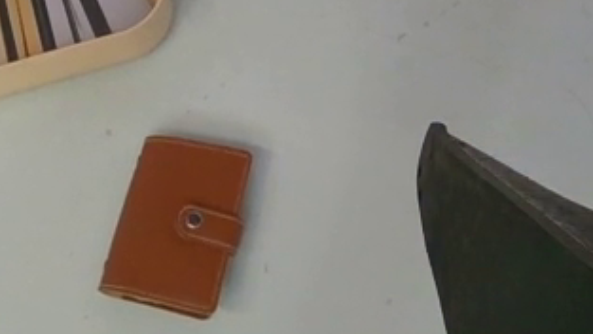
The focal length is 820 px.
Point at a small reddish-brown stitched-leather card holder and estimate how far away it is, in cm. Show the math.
Location: (179, 230)
Edge pixels: (158, 306), (202, 143)
Span in the image = sqrt((202 - 158)^2 + (306 - 143)^2) = 169 px
True span ≈ 10.4 cm
Distance = focal length * true span / span in the image = 820 * 10.4 / 169 = 50.5 cm
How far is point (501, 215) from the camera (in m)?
0.110
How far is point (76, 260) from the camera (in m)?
0.527
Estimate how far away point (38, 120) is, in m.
0.582
